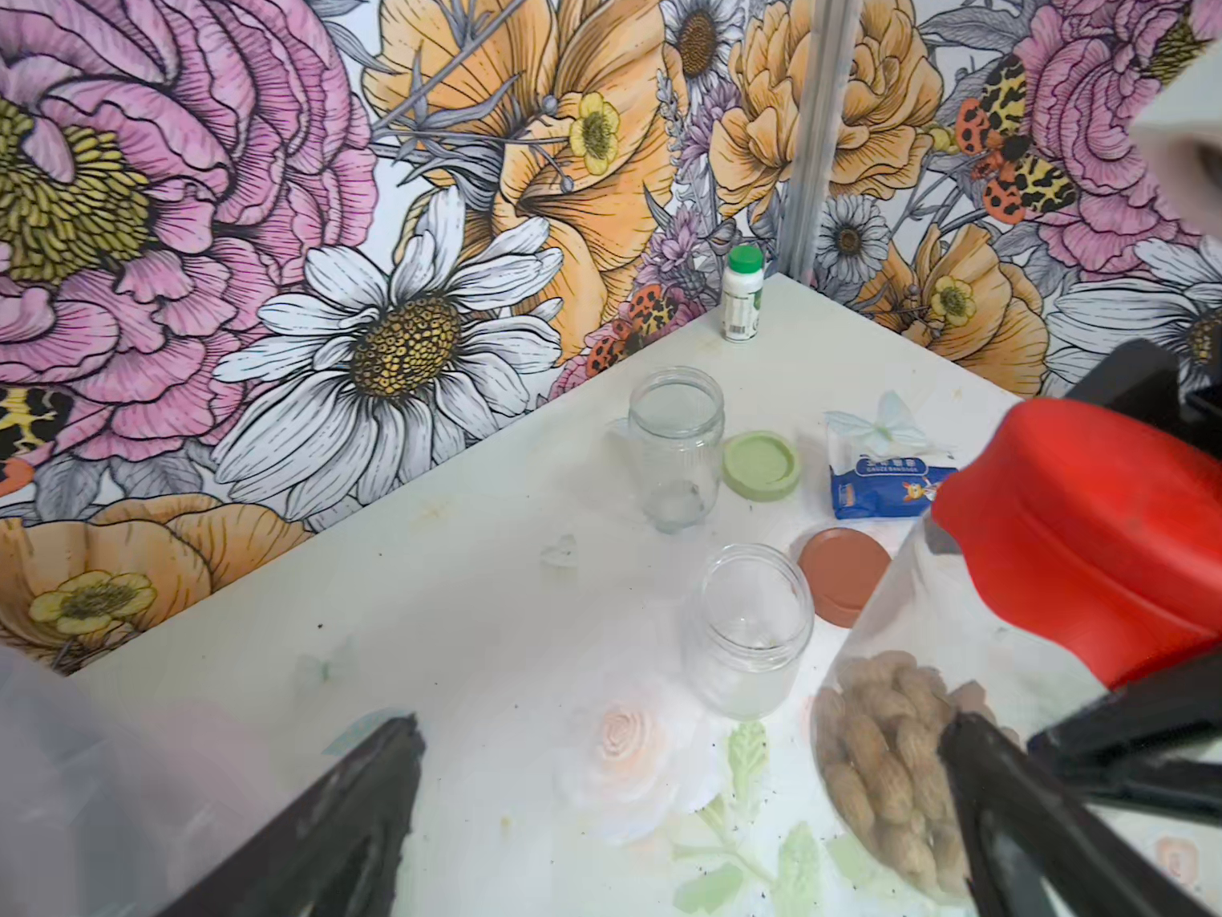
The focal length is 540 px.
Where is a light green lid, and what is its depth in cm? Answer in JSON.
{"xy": [762, 468], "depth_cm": 56.3}
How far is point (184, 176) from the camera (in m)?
0.330
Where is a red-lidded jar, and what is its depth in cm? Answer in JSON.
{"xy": [1093, 554], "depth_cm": 10.3}
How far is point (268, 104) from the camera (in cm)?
34.2
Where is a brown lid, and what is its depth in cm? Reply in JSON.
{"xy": [842, 557], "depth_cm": 47.4}
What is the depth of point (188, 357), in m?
0.374
